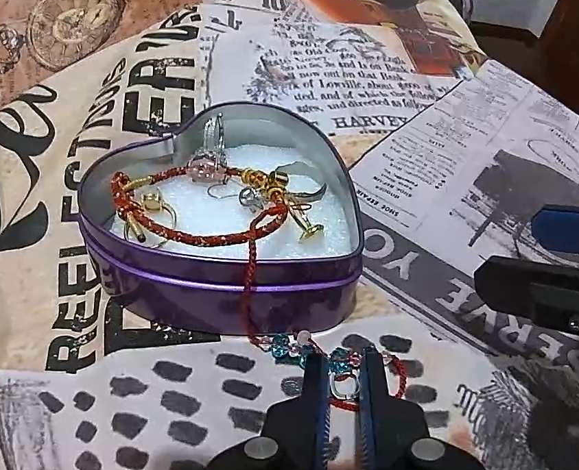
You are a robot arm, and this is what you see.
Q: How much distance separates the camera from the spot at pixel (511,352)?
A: Around 132 mm.
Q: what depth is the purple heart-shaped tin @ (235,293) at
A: Around 123 mm.
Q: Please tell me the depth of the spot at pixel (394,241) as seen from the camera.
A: Around 174 mm.
